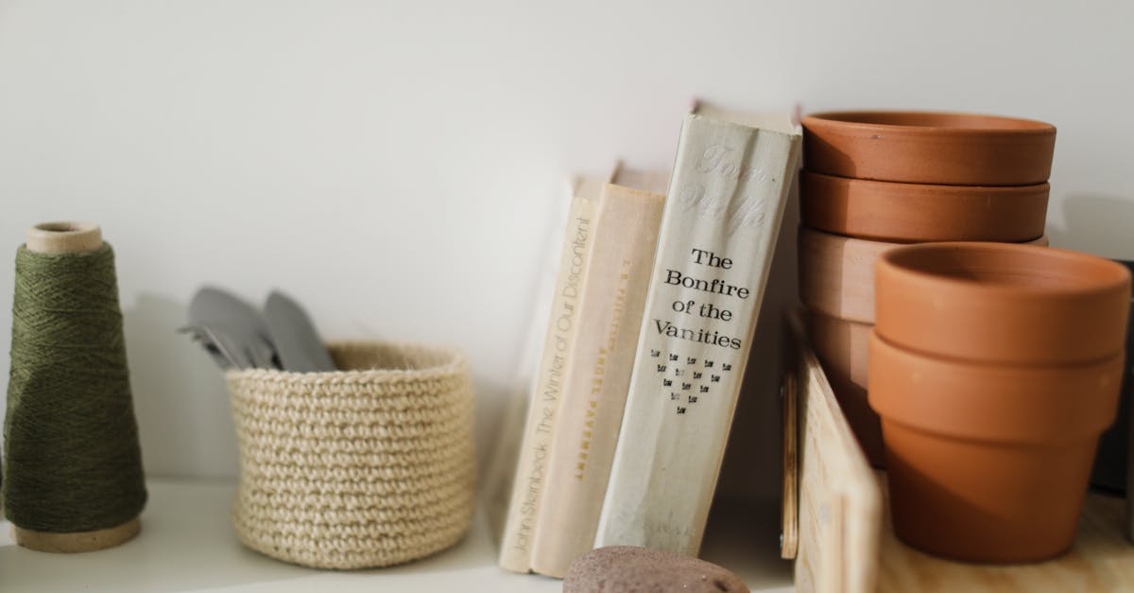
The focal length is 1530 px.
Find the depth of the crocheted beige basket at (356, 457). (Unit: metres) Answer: roughly 0.847 m
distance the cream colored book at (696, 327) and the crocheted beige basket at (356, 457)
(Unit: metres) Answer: roughly 0.204 m
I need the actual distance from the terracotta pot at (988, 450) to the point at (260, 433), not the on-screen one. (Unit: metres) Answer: roughly 0.396 m
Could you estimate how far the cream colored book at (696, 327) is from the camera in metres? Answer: roughly 0.797 m
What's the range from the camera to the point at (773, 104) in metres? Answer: roughly 0.943 m
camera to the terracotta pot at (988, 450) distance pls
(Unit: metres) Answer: roughly 0.701 m
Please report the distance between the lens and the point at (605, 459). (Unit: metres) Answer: roughly 0.828 m
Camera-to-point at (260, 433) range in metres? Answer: roughly 0.857 m
